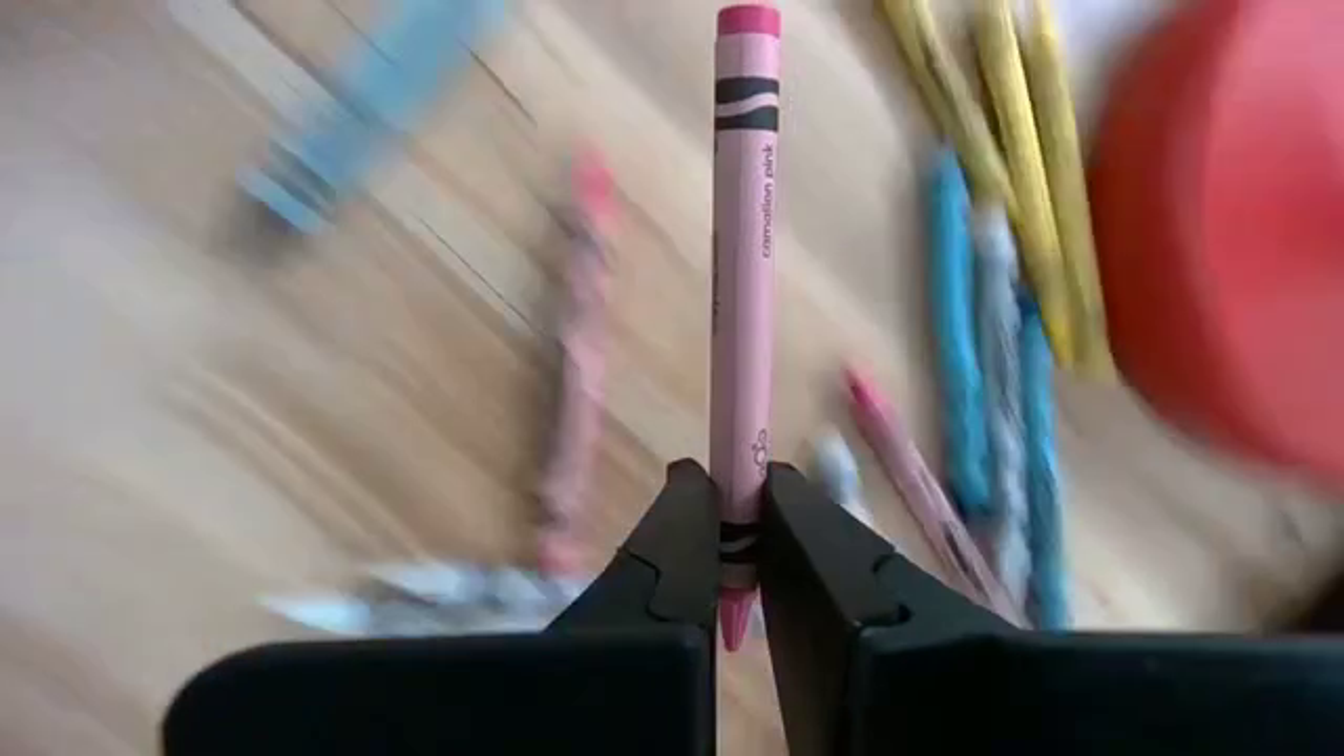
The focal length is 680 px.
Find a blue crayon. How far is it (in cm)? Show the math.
Position in the image: (389, 80)
Edges: (341, 66), (410, 127)
Size in pixels = sqrt((410 - 341)**2 + (127 - 66)**2) = 92 px
Physical size ~ 1.9 cm
Depth = focal length * physical size / size in pixels = 680 * 1.9 / 92 = 14.0 cm
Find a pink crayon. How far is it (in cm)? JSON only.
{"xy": [744, 460], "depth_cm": 9.5}
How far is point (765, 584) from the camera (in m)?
0.089
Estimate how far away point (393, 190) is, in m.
0.146
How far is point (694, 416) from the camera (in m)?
0.160
